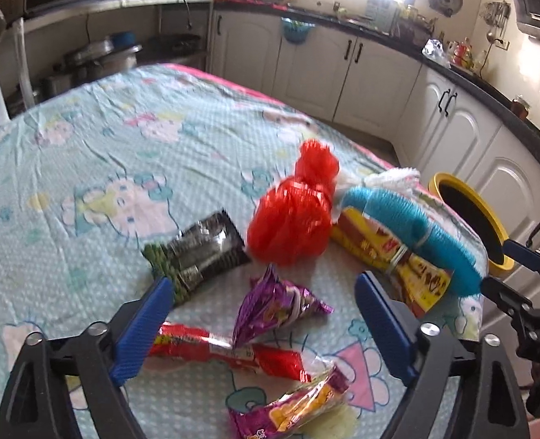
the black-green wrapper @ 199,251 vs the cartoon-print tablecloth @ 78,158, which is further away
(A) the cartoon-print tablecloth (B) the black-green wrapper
(A) the cartoon-print tablecloth
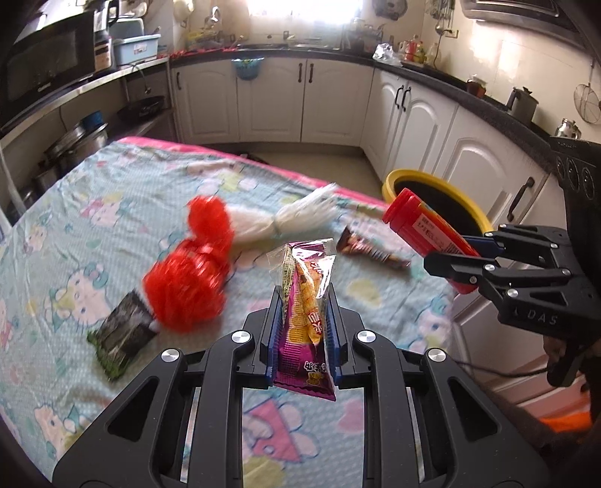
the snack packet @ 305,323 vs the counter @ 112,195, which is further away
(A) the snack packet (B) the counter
(B) the counter
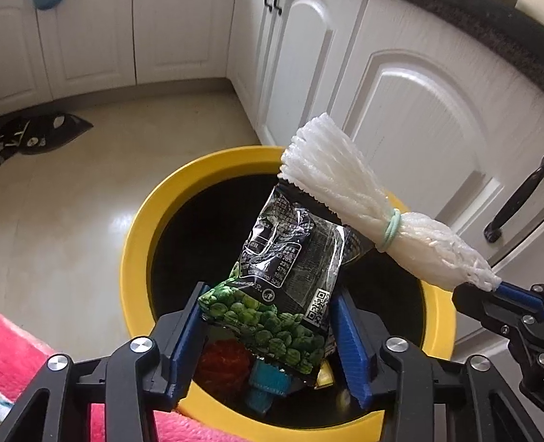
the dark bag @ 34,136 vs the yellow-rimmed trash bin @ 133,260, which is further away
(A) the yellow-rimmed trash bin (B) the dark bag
(B) the dark bag
